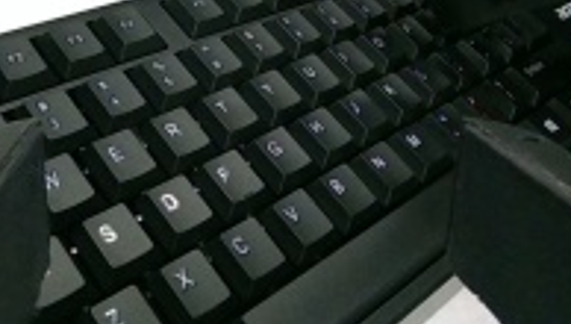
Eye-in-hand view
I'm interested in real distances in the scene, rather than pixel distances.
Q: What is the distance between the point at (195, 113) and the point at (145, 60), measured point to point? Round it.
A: 2 centimetres.
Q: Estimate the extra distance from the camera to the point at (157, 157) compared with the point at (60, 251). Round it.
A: 3 centimetres.
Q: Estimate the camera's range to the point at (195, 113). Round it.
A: 18 centimetres.
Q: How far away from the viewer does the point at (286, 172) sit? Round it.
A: 18 centimetres.
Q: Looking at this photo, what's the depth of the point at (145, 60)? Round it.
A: 18 centimetres.
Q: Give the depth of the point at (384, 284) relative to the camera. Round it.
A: 17 centimetres.
